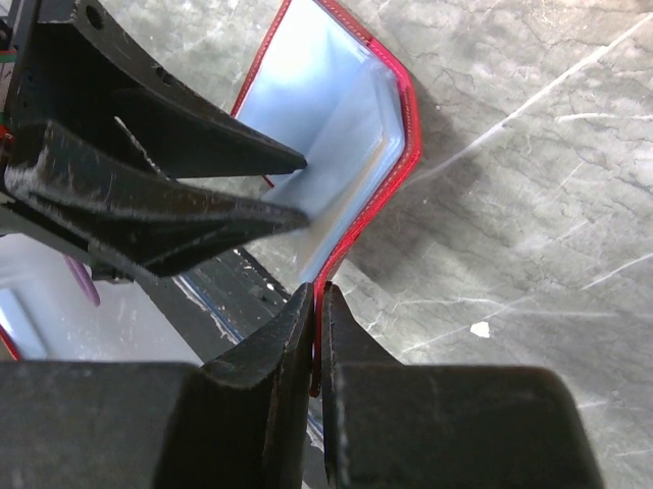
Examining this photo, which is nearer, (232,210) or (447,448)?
(447,448)

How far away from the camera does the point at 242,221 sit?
18.0cm

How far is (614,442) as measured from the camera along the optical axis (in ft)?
0.570

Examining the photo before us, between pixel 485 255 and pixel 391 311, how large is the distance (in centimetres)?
6.3

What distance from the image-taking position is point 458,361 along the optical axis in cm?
20.8

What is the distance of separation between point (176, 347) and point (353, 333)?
31.1cm

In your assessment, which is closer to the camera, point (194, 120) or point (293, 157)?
point (194, 120)

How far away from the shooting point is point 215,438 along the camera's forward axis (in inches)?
1.59

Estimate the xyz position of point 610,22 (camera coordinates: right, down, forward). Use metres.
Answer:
(0.100, -0.079, 0.143)

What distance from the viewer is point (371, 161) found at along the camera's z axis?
15.8cm

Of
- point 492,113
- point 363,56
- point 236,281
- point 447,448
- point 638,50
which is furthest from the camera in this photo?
point 236,281

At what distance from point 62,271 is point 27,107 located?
0.414 metres

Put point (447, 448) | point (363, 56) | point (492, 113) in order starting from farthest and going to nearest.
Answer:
point (363, 56) > point (492, 113) > point (447, 448)

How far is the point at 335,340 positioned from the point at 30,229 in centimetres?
12.3

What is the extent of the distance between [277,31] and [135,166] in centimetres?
11.1

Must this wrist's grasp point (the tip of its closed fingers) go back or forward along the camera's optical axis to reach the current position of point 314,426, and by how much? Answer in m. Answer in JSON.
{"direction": "back", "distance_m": 0.097}

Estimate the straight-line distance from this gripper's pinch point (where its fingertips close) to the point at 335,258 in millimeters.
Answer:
33

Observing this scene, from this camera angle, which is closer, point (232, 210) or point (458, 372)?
point (458, 372)

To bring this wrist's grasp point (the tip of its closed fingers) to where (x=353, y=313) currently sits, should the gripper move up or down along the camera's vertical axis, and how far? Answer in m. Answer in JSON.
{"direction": "down", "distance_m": 0.024}

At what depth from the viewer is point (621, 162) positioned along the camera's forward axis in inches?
5.91

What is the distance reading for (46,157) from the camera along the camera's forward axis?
11.4 cm

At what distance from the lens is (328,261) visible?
180mm

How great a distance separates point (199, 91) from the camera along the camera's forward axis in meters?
0.272

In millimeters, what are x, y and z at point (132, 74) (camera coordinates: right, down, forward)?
(-78, -65, 153)

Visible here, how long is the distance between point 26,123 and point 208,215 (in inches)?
2.60

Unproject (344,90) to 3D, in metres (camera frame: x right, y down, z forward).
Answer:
(0.005, -0.078, 0.204)

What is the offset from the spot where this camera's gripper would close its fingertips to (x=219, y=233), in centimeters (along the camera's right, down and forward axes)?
(-4.8, -2.3, 3.8)
